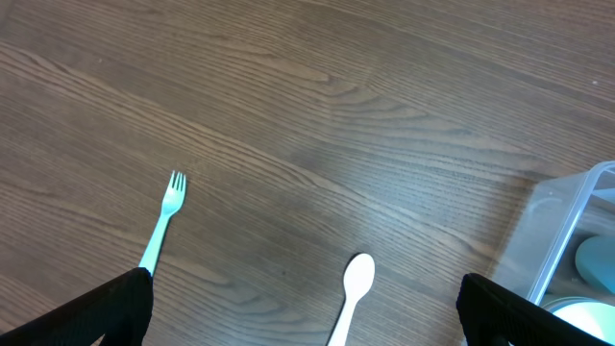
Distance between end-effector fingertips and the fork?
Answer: 33.8 cm.
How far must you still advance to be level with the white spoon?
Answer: 20.4 cm.
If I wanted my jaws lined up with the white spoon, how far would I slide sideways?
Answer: Right: 6.0 cm.
